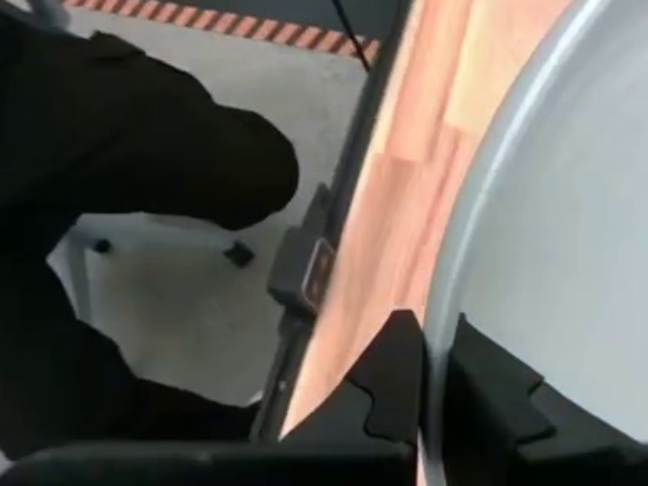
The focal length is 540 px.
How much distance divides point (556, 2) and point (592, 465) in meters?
0.501

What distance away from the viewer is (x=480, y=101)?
0.428 metres

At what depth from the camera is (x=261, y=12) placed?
1379 mm

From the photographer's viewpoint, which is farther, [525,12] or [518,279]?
[525,12]

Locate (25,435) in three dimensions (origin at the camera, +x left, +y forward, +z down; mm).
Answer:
(294, 564, 191)

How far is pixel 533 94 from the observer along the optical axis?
8.3 cm

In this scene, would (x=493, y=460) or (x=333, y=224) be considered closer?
(x=493, y=460)

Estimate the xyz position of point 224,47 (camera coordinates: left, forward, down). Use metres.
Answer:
(0.247, 1.382, -0.495)

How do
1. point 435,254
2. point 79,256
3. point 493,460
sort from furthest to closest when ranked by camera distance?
point 79,256, point 435,254, point 493,460

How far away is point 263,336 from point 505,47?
85.3 centimetres

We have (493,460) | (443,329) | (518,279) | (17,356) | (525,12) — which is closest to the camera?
(493,460)

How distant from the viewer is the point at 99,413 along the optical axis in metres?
0.585

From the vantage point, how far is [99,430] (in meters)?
0.580

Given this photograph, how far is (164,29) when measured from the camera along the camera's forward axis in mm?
1443

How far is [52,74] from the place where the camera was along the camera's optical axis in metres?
0.587

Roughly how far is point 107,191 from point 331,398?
612mm

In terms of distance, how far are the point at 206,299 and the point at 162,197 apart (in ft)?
1.916

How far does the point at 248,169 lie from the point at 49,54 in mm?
242

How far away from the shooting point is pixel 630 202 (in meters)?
0.112

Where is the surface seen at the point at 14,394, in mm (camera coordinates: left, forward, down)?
(302, 559, 149)

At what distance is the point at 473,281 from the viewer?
0.342 feet

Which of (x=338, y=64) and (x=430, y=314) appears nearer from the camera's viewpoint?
(x=430, y=314)
